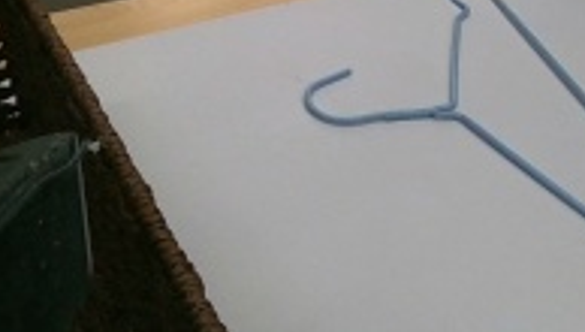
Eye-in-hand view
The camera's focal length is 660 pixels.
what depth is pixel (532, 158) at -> ~407 millimeters
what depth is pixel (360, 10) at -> ~532 millimeters
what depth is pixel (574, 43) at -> ~518 millimeters
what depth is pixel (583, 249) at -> ~352 millimeters
